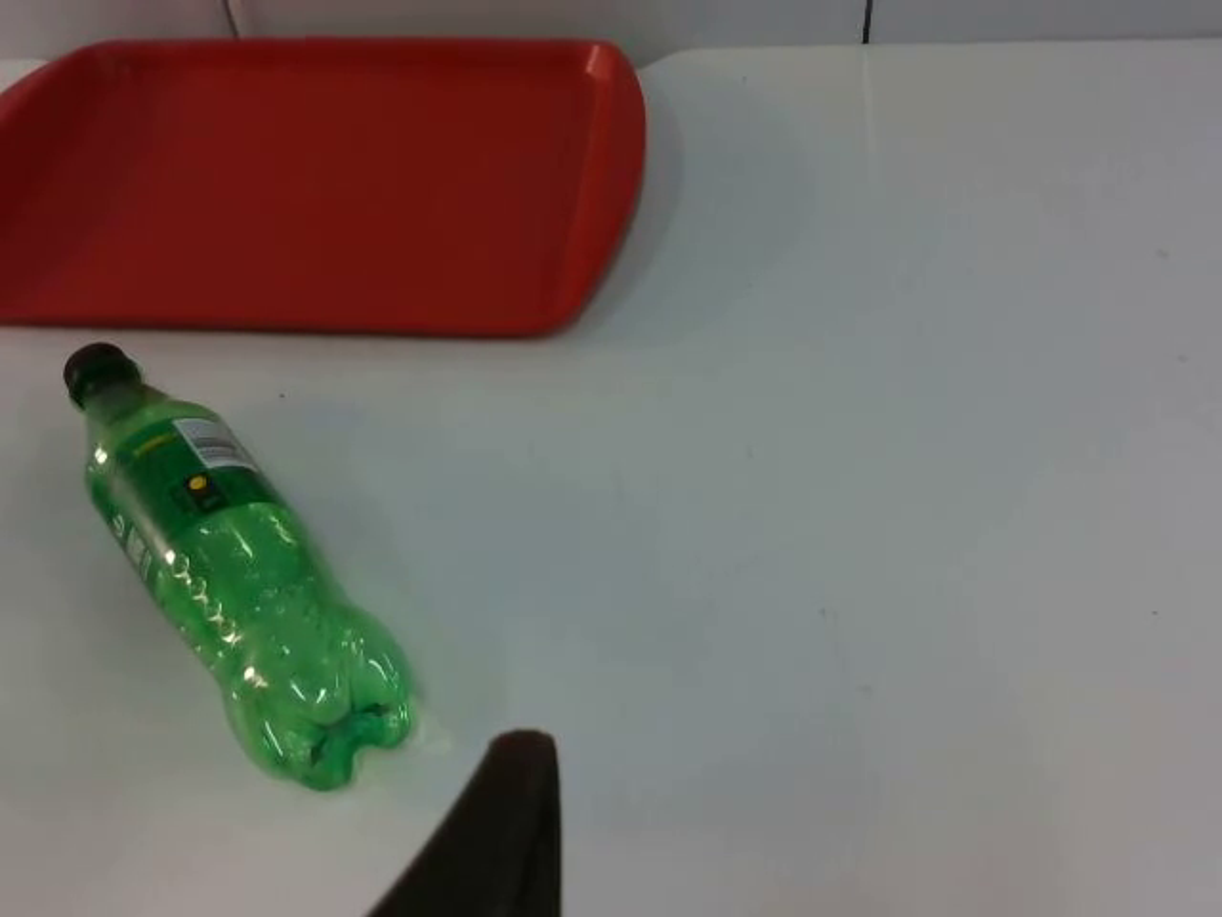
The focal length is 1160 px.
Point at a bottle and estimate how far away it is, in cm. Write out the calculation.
Location: (312, 677)
Opposite edges: (156, 601), (294, 516)
Span in pixels = sqrt((294 - 156)^2 + (601 - 516)^2) = 162 px
Physical span ≈ 5.8 cm
Distance from the camera = focal length * physical span / span in pixels = 1160 * 5.8 / 162 = 41.5 cm
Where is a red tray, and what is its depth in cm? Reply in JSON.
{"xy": [396, 186], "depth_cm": 65.4}
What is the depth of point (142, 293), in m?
0.605
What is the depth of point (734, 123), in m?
0.678
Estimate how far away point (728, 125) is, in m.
0.677
